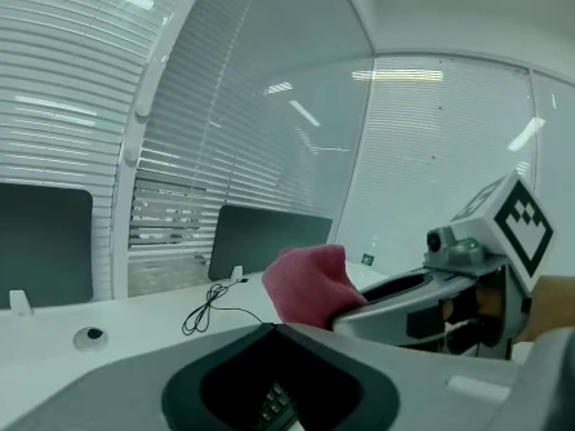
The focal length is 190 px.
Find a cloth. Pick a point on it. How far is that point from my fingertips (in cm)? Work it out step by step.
Where the fingertips would meet: at (286, 319), depth ≈ 11.0 cm
Cloth: at (306, 280), depth ≈ 14.2 cm
Ahead = object depth - fingertip depth = 14.2 - 11.0 = 3.2 cm
Right of the fingertips ≈ 1.7 cm
Down from the fingertips ≈ -1.5 cm
Distance = √(ahead² + right² + down²) = √(3.2² + 1.7² + (-1.5)²) = 3.9 cm
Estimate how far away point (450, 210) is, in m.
0.913
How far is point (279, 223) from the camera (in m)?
0.740
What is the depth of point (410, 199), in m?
1.054
